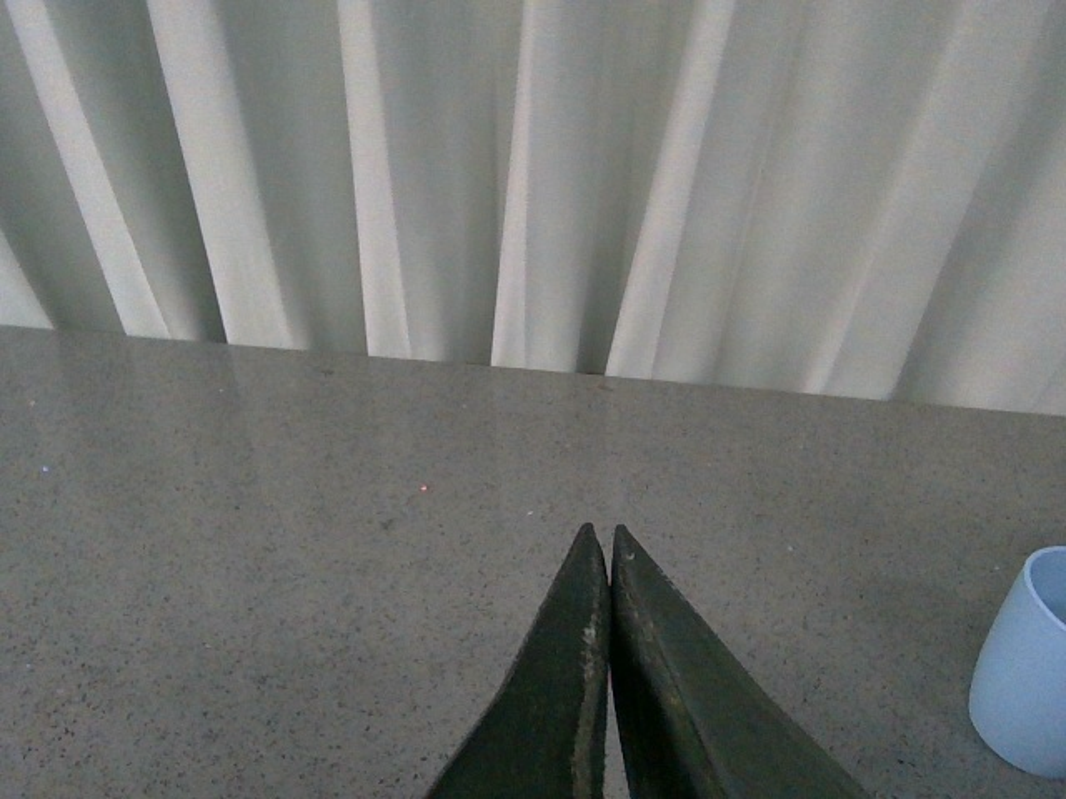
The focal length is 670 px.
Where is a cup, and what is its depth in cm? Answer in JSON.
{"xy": [1031, 686], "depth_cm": 31.8}
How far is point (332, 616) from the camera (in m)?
0.41
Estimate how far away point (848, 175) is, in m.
0.55
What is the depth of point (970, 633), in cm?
41.3
